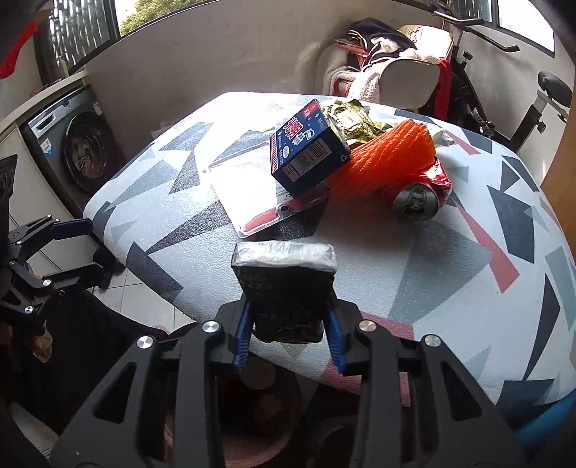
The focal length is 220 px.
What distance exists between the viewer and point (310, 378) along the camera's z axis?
5.94 inches

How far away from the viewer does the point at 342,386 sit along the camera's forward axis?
14.0 cm

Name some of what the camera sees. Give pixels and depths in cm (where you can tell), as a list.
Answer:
- small dark carton [284, 288]: 9.5 cm
- round pinkish bin [252, 425]
- crushed red can [421, 191]: 18.6 cm
- gold wrapper [351, 119]: 25.9 cm
- bench [414, 259]: 19.2 cm

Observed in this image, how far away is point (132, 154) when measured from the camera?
3.779ft

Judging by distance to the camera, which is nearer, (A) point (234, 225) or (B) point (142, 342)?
(B) point (142, 342)

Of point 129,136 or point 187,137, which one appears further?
point 129,136

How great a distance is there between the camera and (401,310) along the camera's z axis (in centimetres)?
16.3

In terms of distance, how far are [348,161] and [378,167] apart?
0.029 metres

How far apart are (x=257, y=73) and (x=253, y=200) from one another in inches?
45.03

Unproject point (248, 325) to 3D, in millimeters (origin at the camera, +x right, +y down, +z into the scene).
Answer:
(-18, 42, 90)

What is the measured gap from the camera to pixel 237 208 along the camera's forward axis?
0.244 meters

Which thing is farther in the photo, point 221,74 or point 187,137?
point 221,74

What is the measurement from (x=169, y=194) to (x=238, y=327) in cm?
29.2

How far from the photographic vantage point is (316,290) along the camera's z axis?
3.78 inches

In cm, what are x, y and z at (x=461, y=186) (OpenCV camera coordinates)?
(25.9, -6.7, 25.2)

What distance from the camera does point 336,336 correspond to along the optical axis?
3.07 inches

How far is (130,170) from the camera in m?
0.385

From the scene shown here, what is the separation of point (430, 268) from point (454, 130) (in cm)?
42.3
